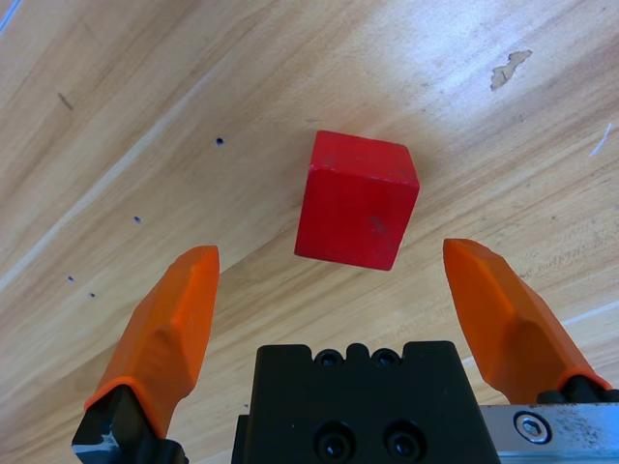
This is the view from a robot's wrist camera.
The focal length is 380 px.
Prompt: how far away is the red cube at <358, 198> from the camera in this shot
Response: 13.7 centimetres

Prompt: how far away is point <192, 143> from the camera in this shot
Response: 17.4 centimetres

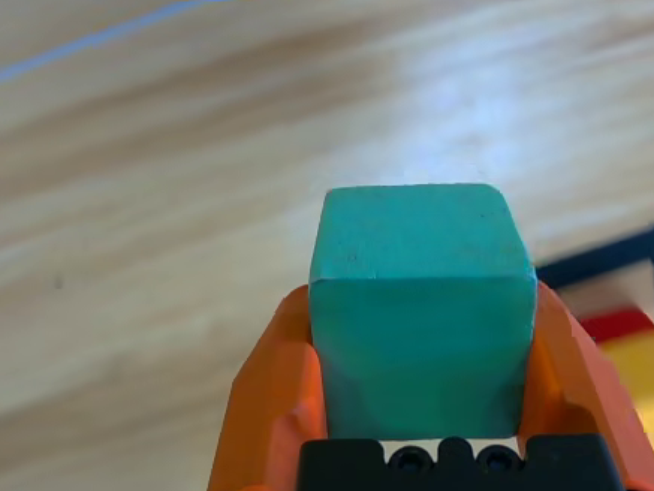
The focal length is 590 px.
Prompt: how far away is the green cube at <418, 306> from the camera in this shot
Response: 10.8 centimetres

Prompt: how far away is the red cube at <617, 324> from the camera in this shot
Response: 27.2 centimetres

